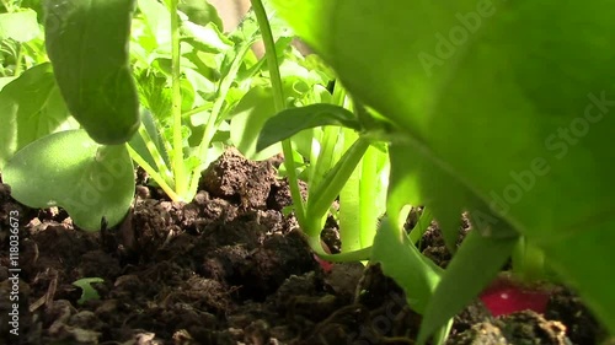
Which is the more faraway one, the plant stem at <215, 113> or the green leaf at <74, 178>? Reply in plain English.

I'd go with the plant stem.

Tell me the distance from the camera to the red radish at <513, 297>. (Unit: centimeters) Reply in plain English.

It's roughly 25.0 centimeters from the lens.

